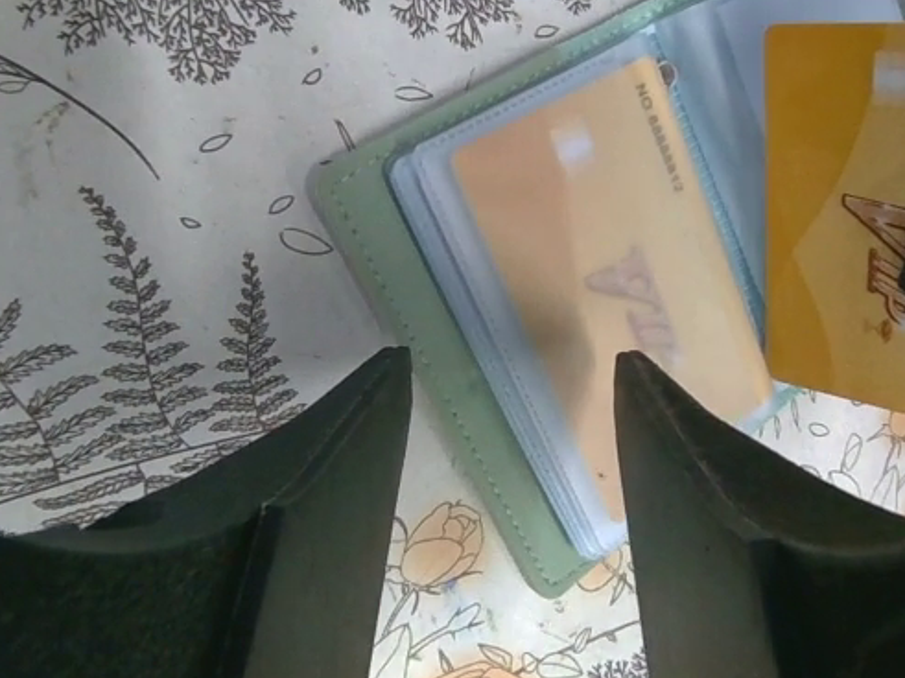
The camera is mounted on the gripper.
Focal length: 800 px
**Question:** How far are the tips of the gripper jaws from the green card holder at [351, 190], in inches? Spell it out.
**Answer:** two inches

